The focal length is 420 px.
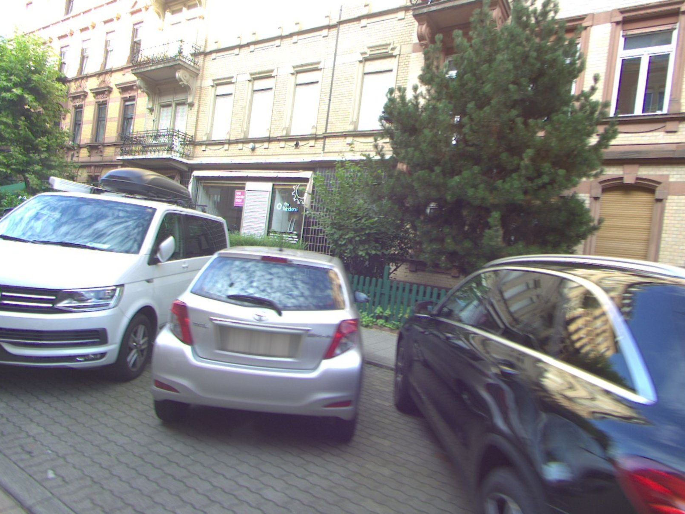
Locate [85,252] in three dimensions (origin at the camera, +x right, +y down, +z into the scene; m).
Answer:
(-2.56, -0.04, 4.26)

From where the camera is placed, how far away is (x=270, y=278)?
3.55m

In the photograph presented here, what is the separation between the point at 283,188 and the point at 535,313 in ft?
45.5

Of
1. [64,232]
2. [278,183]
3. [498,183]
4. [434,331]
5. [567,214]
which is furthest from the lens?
[278,183]

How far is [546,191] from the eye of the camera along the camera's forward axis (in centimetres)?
729

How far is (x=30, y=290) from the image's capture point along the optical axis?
377 cm

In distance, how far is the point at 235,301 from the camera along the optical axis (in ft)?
10.6

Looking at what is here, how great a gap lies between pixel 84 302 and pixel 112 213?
3.50 metres

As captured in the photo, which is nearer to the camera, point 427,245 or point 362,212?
point 427,245

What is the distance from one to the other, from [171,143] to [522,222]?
13.8 m

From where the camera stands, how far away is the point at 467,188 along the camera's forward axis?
23.7 ft

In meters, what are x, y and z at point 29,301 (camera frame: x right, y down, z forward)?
(-2.75, 0.38, 3.75)

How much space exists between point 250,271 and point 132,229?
15.7ft

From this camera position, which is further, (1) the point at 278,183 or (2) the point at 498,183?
(1) the point at 278,183

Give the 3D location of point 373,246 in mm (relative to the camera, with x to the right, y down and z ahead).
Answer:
(686, -210, 9339)

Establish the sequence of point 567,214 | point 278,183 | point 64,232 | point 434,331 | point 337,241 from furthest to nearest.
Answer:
point 278,183 → point 337,241 → point 567,214 → point 64,232 → point 434,331

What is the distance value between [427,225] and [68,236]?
19.4 feet

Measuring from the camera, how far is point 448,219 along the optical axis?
8.42m

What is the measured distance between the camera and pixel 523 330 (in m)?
2.45

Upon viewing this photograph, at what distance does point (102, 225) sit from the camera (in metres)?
5.89

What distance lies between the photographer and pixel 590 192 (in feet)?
32.7

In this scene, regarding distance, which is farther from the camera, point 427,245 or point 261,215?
point 261,215

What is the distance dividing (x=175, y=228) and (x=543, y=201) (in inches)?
239
